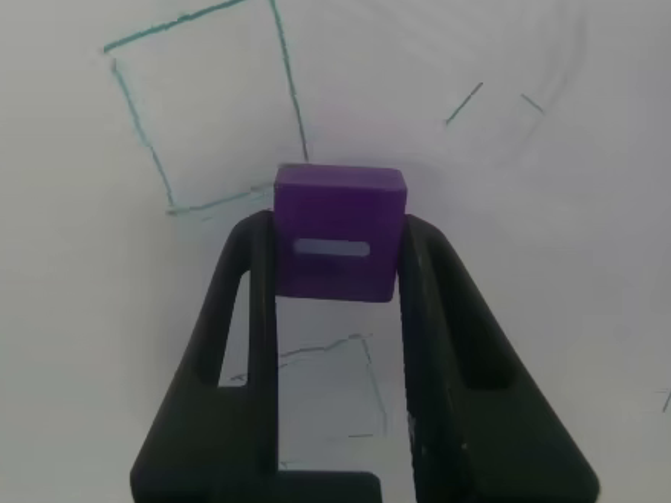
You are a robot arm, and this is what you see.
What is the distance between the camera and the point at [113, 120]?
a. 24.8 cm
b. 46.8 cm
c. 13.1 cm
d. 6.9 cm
c. 13.1 cm
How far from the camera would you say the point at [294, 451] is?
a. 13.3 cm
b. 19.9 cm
b. 19.9 cm
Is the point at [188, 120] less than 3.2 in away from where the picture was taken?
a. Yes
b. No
b. No
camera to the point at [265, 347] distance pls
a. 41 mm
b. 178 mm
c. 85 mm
c. 85 mm
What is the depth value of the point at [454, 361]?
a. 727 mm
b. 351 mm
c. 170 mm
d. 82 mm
d. 82 mm
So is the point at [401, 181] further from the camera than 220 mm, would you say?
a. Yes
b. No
b. No
